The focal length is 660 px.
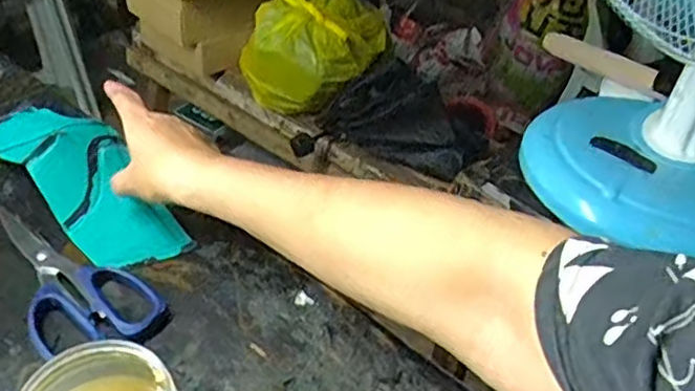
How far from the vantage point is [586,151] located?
28.23 inches

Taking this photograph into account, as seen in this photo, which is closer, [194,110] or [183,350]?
[183,350]

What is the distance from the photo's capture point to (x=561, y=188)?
0.705 meters

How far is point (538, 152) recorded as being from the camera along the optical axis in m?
0.743

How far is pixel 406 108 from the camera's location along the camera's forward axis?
105.8 cm

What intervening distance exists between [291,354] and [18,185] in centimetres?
29.4

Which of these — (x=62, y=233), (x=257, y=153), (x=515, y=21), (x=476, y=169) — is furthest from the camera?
(x=515, y=21)

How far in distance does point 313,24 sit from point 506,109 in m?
1.052

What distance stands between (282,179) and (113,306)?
15.8 cm

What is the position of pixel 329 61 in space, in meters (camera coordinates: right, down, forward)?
(-0.030, -0.225, 1.094)

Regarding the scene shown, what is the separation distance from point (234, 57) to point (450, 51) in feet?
3.598

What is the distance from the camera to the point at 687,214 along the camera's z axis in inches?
25.59

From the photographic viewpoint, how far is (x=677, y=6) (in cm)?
58.7

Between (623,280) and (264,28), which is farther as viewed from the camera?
(264,28)

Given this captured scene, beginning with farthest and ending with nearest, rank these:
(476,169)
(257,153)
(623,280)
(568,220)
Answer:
1. (257,153)
2. (476,169)
3. (568,220)
4. (623,280)

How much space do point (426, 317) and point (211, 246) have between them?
0.224m

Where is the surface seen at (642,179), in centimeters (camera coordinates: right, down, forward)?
(30.8, -1.7, 68.9)

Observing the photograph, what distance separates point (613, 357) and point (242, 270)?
0.299 m

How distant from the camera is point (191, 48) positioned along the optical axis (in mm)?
1259

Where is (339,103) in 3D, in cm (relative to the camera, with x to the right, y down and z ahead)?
(-1.4, -15.7, 111.0)

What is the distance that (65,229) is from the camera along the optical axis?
0.514 meters

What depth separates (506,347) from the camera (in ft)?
1.043
